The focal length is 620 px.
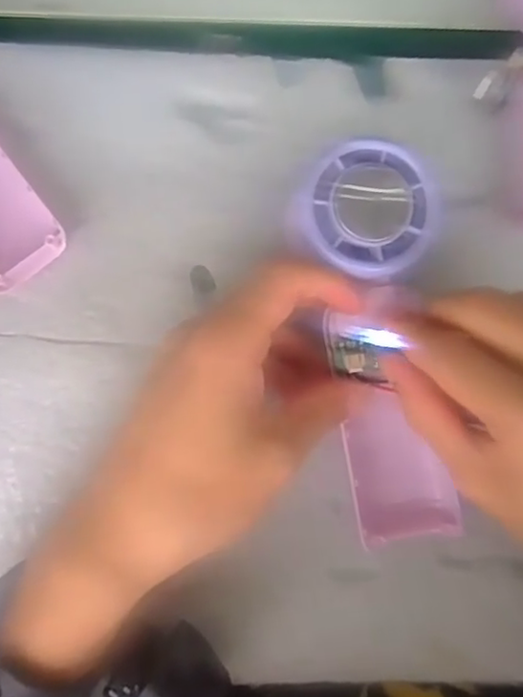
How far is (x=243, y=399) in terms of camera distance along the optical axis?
0.221 metres

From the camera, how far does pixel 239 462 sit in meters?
0.221

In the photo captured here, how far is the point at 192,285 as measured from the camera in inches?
11.31

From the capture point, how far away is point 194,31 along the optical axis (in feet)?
1.005

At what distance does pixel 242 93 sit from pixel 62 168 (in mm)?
95

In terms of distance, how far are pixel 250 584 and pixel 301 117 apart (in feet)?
0.699

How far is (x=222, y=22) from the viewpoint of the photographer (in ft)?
1.022

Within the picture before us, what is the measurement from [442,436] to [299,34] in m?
0.215

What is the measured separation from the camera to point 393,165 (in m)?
0.241

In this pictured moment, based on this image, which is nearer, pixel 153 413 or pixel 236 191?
pixel 153 413

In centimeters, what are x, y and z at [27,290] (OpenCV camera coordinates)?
(-10.7, -2.7, 27.8)

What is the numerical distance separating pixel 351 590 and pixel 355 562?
11 mm

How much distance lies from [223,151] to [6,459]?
0.563ft

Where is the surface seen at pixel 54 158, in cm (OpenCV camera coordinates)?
(-9.8, -9.0, 27.9)

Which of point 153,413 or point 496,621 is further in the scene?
point 496,621

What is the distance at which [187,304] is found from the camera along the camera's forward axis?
0.287 metres

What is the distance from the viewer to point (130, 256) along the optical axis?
0.284 meters

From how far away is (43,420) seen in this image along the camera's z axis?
0.275m

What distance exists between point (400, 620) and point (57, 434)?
0.166 meters

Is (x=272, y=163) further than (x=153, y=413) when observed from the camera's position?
Yes

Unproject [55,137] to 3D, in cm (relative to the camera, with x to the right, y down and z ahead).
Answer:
(-9.8, -10.1, 28.1)
